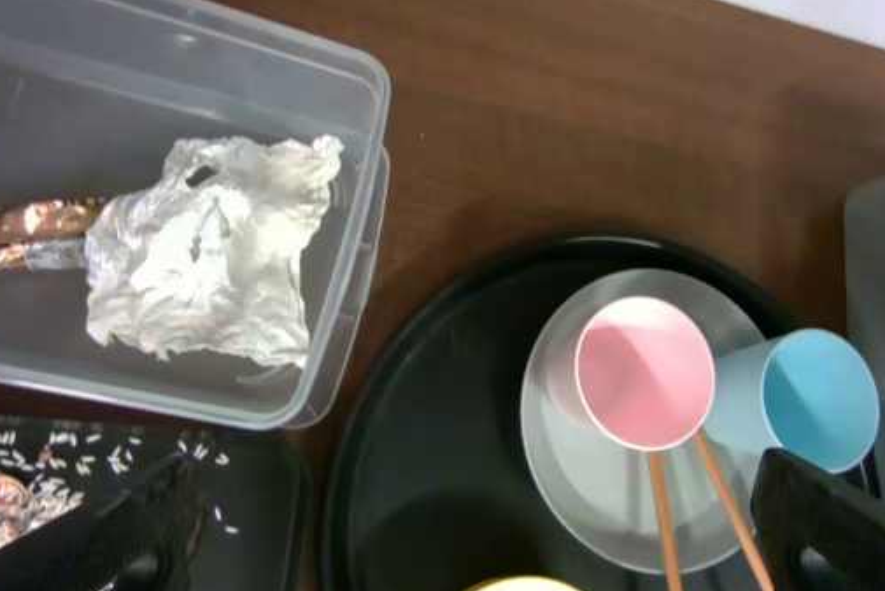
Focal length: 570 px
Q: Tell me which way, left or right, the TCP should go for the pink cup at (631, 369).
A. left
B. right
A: B
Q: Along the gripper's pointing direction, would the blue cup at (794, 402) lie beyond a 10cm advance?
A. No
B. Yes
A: B
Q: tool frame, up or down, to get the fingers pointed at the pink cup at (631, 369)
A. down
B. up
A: A
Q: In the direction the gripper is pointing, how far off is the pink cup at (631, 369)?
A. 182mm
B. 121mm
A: A
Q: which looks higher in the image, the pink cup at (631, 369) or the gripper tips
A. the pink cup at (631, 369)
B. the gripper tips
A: A
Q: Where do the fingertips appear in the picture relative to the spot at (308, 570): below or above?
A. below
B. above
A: B
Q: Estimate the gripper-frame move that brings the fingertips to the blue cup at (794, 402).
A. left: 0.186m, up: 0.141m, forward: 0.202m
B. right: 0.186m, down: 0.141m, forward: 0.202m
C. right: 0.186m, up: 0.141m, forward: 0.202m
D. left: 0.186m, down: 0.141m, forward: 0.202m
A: B
